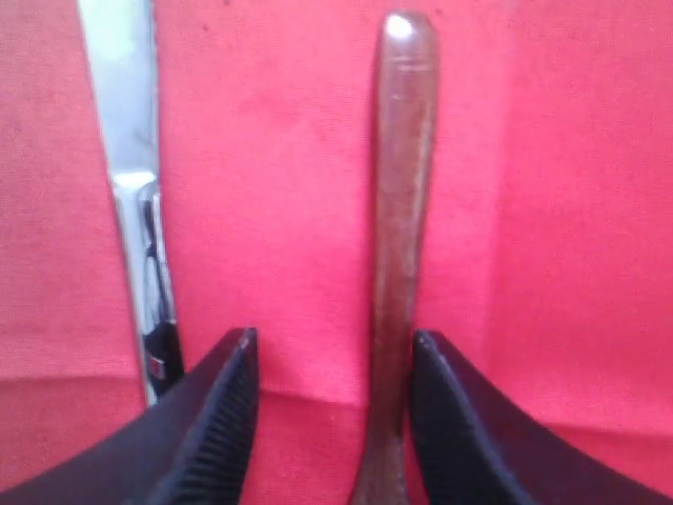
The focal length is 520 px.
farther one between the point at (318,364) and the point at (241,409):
the point at (318,364)
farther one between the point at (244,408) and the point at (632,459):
the point at (632,459)
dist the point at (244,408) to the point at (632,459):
9.6 cm
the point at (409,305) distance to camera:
12.4 cm
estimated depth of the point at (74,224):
12.4 cm
